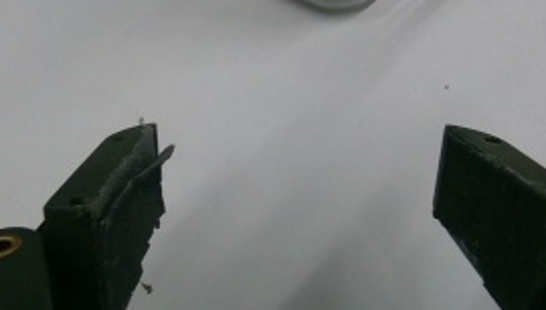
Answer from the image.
From where this photo was taken, how far away is the surface at (x=114, y=234)?
1) 6 in
2) 3 in
2)
Check if the surface at (x=375, y=98) is closer to camera than the surface at (x=462, y=231).
1) No
2) Yes
1)
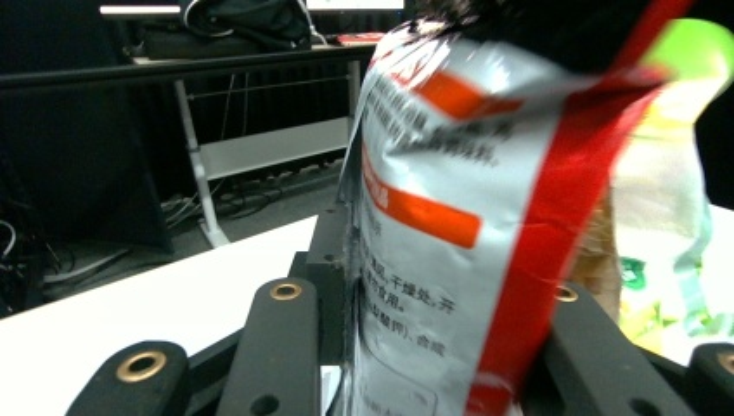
From where this photo was taken, how far away is the surface at (x=521, y=383)?
1) 4 in
2) 3 in
2)
Check if the surface at (x=435, y=241) is closer to camera than the surface at (x=139, y=125).
1) No
2) Yes
2)
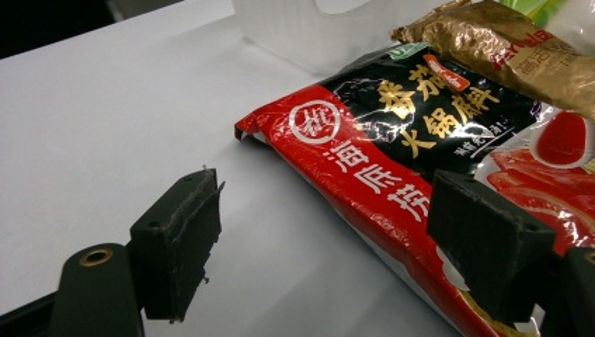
From where this photo was taken, how far away is the surface at (x=178, y=35)?
1) 7 in
2) 36 in
3) 21 in
4) 13 in
4)
Check if the surface at (x=291, y=312) is closer to camera than the surface at (x=249, y=58).
1) Yes
2) No
1)
